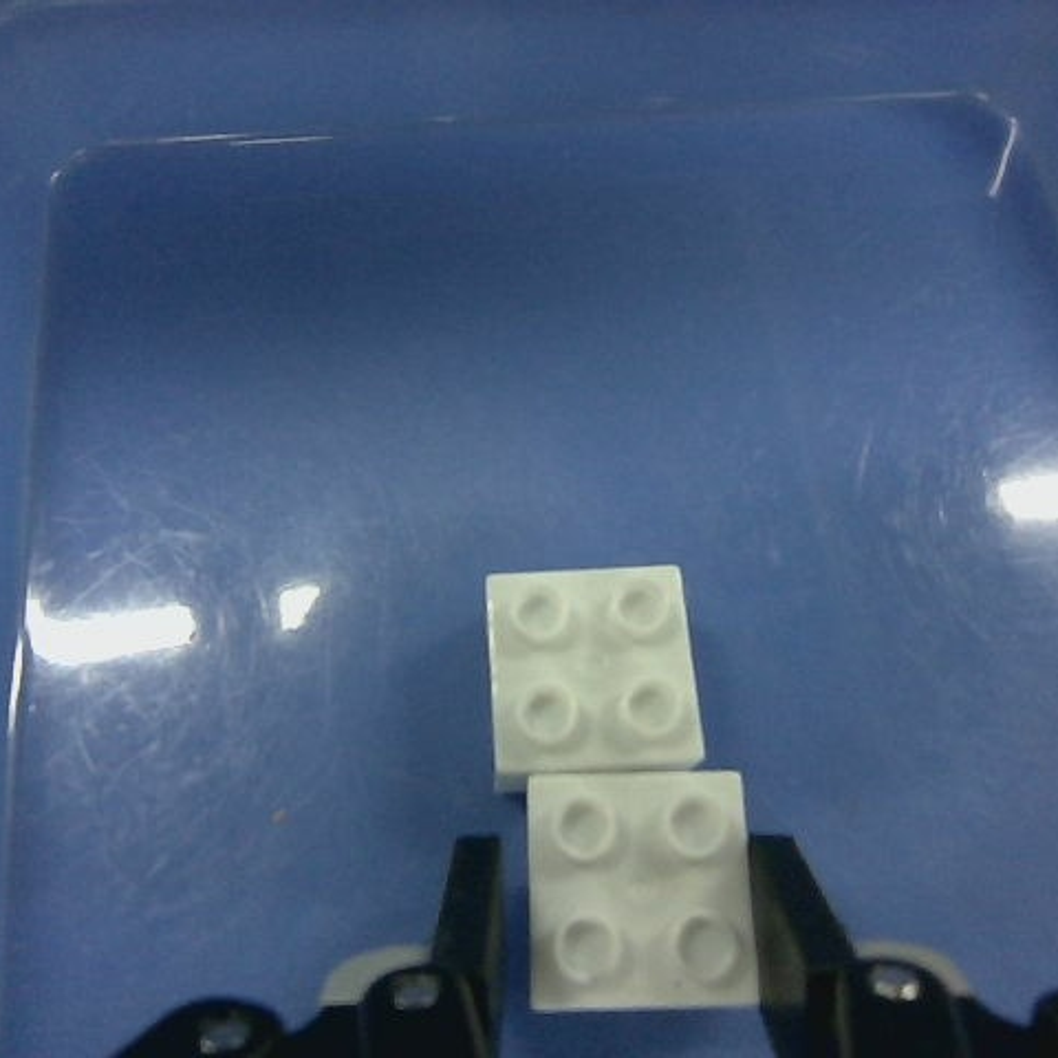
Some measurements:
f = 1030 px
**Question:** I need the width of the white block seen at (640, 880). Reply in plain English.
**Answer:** In reality, the white block seen at (640, 880) is 3.1 cm wide.

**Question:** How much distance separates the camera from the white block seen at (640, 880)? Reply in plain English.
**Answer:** The white block seen at (640, 880) is at a depth of 14.8 cm.

